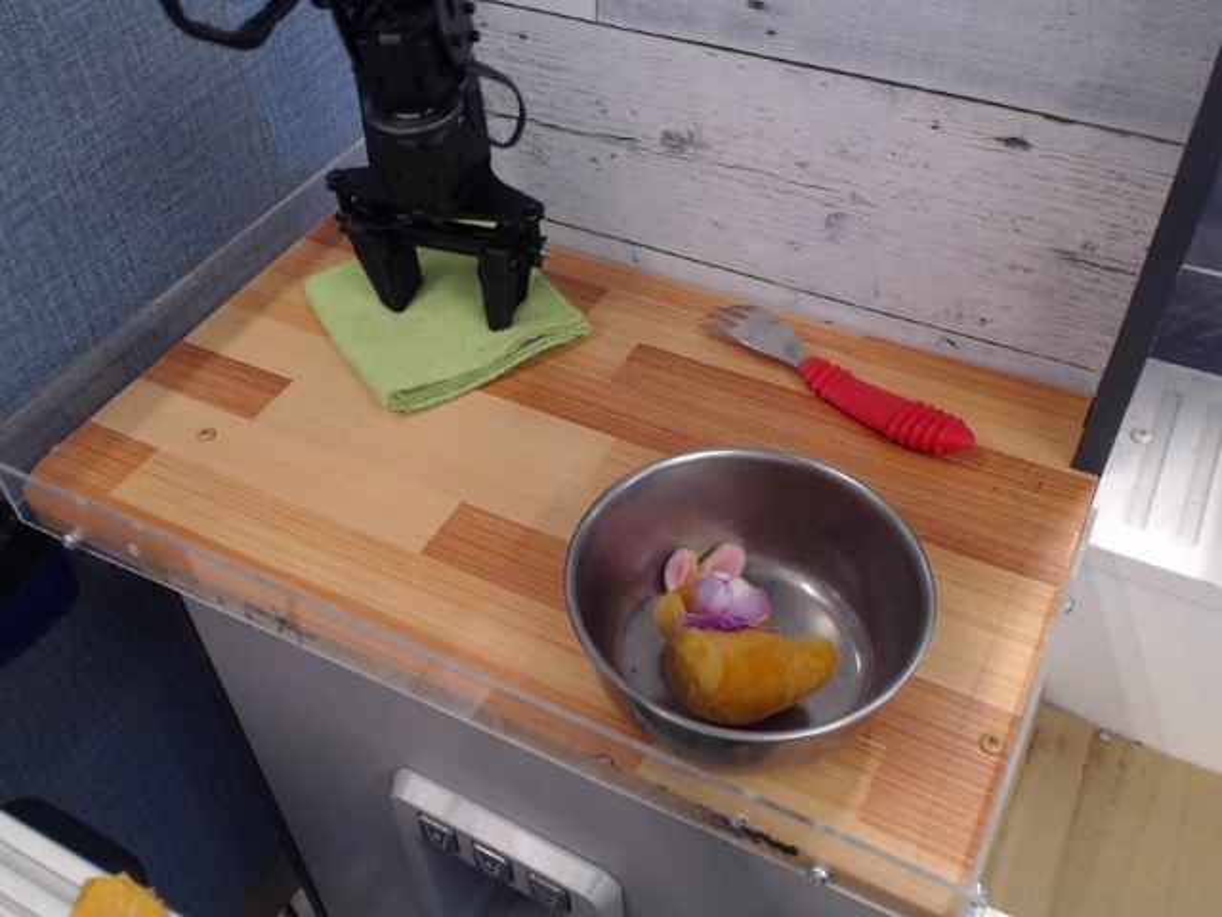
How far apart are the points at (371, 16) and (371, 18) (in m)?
0.002
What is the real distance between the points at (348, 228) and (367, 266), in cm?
2.0
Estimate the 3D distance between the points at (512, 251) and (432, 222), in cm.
4.5
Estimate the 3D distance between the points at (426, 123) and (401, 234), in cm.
7.3
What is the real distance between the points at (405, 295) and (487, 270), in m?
0.068
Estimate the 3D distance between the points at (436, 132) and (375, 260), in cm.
8.1
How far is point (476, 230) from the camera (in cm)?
52.0
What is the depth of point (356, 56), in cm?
46.4
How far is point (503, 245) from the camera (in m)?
0.504
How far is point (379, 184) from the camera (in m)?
0.517
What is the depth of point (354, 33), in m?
0.461
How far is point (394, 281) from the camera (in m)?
0.548
